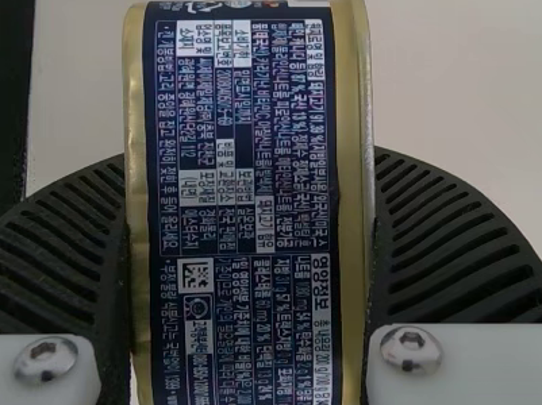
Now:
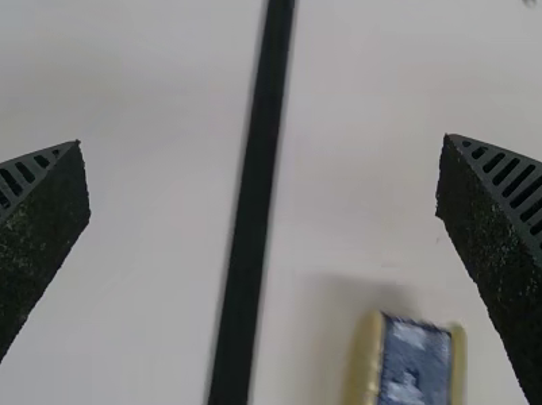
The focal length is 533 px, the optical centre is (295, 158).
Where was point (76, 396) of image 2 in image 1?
out of view
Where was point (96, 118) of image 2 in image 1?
out of view
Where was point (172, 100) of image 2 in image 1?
out of view
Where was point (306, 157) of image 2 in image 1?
out of view
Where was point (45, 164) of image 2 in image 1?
on the gripper
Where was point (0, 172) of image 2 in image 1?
on the gripper
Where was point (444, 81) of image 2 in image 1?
out of view
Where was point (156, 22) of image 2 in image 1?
out of view
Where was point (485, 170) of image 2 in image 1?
on the gripper
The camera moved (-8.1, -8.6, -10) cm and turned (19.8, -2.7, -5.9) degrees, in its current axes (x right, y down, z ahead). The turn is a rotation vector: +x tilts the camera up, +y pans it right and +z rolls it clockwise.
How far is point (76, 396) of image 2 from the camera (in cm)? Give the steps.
Match in image 1: out of view, so can't triangulate
Depth by eye ≈ 27.9 cm
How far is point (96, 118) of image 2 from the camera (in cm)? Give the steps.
Match in image 1: out of view, so can't triangulate
Depth by eye ≈ 35.6 cm
